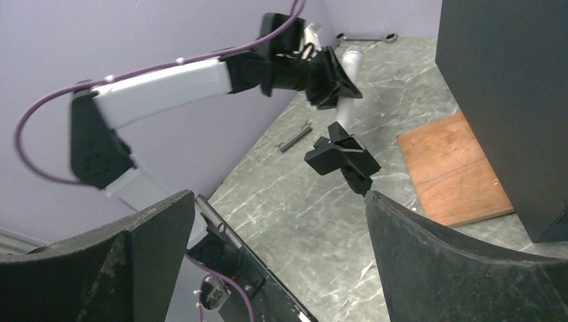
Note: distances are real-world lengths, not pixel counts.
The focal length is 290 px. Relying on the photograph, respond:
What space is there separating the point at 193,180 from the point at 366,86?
1.801ft

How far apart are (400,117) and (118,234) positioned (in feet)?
2.15

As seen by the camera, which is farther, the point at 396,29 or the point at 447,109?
the point at 396,29

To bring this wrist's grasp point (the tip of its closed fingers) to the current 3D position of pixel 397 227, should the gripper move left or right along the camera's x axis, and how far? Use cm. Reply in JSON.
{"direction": "right", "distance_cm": 4.4}

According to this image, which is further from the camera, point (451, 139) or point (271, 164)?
point (271, 164)

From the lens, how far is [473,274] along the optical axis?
0.201 feet

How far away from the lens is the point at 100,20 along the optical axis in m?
0.59

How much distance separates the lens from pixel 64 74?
583mm

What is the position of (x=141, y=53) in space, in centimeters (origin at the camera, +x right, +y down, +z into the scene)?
(-33.7, -24.2, 65.9)

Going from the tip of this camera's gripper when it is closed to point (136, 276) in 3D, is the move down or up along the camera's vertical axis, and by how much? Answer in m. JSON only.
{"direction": "down", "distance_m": 0.019}

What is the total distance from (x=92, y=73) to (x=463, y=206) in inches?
29.85

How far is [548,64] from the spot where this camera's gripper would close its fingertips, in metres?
0.34

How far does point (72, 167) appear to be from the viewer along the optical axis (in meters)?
0.37

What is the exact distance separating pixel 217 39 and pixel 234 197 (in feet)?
1.38

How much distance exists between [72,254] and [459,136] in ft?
1.97

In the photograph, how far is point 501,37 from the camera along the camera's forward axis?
38.0cm

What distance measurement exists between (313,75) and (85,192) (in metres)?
0.58

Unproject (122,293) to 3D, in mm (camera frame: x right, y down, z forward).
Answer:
(-50, 40, 87)

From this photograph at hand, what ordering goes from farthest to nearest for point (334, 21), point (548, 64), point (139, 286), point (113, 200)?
point (334, 21), point (113, 200), point (548, 64), point (139, 286)

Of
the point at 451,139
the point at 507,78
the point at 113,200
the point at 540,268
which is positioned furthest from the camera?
the point at 113,200

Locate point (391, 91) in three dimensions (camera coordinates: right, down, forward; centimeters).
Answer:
(25.3, -16.8, 71.7)

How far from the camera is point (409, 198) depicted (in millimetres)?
534

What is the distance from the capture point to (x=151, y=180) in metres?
0.45

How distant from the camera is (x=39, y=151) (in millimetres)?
593

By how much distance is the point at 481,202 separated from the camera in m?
0.45

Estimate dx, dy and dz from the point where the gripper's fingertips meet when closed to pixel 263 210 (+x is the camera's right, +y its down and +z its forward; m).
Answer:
(-0.057, 0.106, 0.560)

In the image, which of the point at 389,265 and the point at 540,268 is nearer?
the point at 540,268
